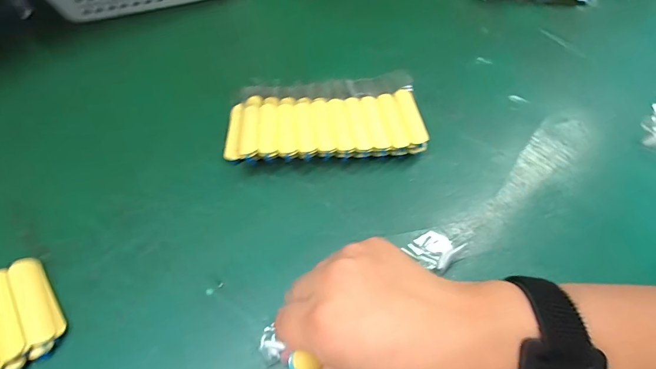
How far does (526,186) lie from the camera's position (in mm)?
305

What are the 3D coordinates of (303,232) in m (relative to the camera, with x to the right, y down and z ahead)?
(-0.018, 0.036, 0.275)

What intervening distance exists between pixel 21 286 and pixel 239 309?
14.2cm

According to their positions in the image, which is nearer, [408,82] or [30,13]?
[408,82]

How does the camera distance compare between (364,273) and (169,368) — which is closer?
(364,273)

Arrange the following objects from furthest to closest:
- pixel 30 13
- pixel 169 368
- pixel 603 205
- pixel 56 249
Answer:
pixel 30 13 > pixel 603 205 > pixel 56 249 > pixel 169 368

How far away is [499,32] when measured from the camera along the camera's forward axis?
42.5 cm

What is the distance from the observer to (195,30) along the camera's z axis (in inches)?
16.97

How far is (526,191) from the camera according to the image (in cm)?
30.2

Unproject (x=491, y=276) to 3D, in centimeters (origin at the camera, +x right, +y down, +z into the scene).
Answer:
(11.7, 6.6, 26.2)

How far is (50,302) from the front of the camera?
0.24 m

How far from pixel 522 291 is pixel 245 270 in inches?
6.83

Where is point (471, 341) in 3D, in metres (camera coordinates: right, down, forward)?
(0.062, 0.068, 0.158)

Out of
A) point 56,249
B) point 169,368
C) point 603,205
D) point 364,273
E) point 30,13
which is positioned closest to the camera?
point 364,273

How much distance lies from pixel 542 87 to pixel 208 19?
1.242 feet

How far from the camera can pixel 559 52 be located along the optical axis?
40.4 cm

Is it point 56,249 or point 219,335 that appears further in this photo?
point 56,249

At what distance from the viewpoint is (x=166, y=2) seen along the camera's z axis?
418 mm

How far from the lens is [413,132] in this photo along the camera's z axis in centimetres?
30.4

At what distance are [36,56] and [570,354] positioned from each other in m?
0.58

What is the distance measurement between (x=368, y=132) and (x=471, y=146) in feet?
0.32

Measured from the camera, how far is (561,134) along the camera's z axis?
0.34m

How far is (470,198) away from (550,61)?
0.698 ft
